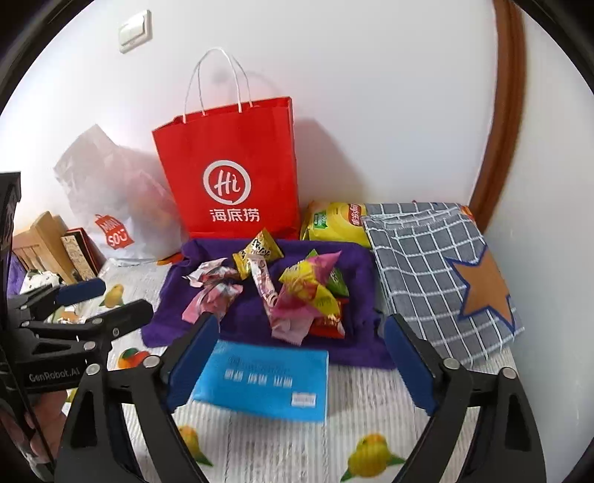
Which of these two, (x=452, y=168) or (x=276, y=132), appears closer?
(x=276, y=132)

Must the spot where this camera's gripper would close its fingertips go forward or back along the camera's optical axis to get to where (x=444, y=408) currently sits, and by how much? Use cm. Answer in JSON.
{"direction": "back", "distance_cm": 8.1}

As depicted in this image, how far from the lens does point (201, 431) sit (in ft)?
0.701

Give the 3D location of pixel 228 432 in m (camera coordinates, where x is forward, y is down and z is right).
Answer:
(0.217, 0.233, -0.095)

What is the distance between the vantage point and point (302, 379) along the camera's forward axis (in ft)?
0.732

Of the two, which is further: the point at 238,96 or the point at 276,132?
the point at 238,96

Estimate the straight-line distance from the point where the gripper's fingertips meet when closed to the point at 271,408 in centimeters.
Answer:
15.2

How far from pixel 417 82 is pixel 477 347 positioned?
0.487m

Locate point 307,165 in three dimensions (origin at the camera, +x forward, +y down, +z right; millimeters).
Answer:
(451, -181, 11)

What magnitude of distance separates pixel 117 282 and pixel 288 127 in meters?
0.482

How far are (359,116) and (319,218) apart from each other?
0.221 meters

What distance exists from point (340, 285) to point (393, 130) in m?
0.328

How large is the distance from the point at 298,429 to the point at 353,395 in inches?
3.37

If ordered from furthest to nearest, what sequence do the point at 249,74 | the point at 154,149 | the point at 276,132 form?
1. the point at 154,149
2. the point at 249,74
3. the point at 276,132

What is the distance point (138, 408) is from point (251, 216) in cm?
36.9

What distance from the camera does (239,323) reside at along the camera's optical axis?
33.4 cm

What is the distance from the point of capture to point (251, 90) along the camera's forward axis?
1.113 feet

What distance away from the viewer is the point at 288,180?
34.0cm

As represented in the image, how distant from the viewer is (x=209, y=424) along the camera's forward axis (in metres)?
0.223

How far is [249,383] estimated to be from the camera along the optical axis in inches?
8.63

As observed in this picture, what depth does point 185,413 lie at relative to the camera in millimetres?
229

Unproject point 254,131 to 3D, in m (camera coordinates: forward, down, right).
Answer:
(0.283, -0.170, -0.066)

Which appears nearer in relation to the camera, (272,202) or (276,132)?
(276,132)

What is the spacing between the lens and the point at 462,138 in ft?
1.235

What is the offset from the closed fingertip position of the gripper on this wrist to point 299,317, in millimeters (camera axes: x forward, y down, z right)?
(179, 52, -5)

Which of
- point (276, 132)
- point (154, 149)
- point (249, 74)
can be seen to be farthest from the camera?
point (154, 149)

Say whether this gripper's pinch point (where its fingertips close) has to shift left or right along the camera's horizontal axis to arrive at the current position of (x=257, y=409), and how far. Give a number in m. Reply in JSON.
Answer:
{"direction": "left", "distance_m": 0.049}
